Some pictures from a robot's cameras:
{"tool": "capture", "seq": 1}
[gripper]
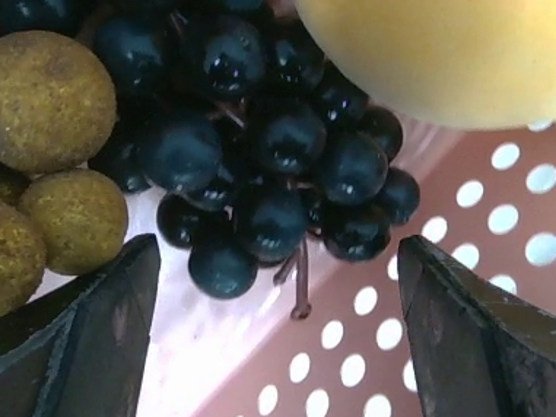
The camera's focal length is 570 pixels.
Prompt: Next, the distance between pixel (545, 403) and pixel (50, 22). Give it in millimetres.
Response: 112

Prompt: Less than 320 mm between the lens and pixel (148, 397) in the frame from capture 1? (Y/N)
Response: Y

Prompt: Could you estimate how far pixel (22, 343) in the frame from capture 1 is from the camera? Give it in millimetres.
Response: 82

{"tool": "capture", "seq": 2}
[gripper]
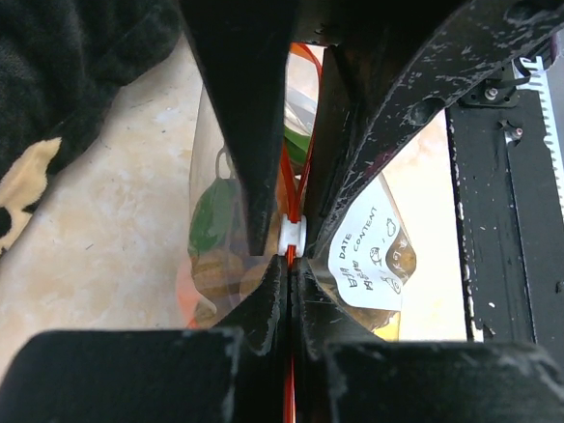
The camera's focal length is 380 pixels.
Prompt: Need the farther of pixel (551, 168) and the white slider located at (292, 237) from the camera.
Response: pixel (551, 168)

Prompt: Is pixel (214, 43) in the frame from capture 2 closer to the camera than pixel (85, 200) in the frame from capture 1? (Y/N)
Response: Y

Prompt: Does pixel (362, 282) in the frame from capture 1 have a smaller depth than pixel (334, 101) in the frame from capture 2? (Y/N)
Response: N

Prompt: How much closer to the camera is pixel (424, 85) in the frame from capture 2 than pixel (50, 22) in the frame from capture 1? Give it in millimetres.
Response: 37

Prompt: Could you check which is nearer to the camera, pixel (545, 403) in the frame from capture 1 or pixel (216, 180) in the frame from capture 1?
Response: pixel (545, 403) in the frame from capture 1

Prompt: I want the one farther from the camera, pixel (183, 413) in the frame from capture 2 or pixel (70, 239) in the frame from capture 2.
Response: pixel (70, 239) in the frame from capture 2

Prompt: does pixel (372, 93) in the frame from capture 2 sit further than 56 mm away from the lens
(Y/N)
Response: Y

